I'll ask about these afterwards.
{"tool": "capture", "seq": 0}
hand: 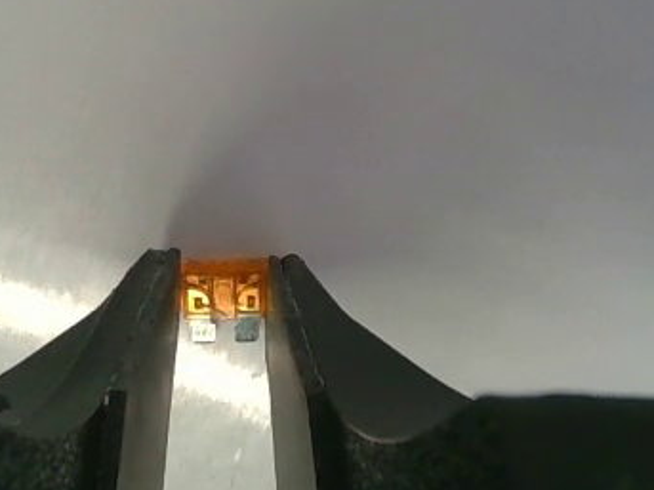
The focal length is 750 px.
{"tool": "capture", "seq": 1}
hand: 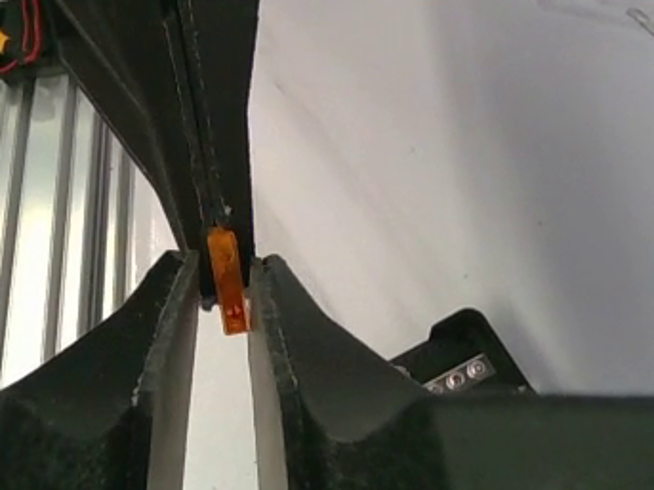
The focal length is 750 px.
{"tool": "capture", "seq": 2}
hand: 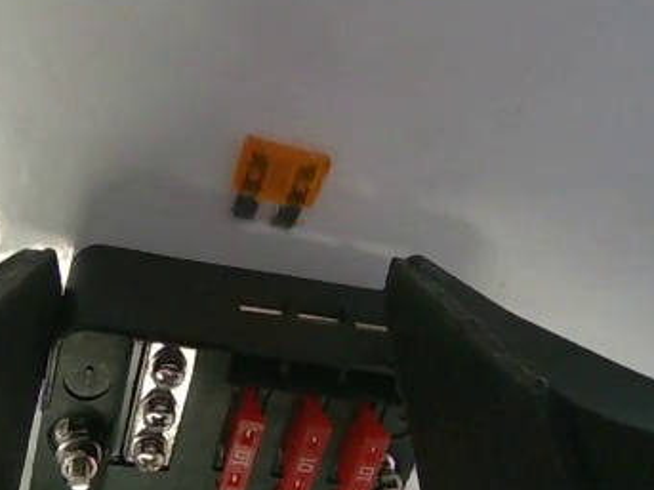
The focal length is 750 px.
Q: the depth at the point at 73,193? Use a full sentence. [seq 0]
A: From the lens, the point at 73,193 is about 14 centimetres away.
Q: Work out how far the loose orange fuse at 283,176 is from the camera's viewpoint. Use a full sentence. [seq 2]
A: The distance between the lens and the loose orange fuse at 283,176 is 16 centimetres.
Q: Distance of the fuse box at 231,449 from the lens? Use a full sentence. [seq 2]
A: The fuse box at 231,449 is at a depth of 15 centimetres.
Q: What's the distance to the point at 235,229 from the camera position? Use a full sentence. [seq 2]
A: The point at 235,229 is at a depth of 16 centimetres.
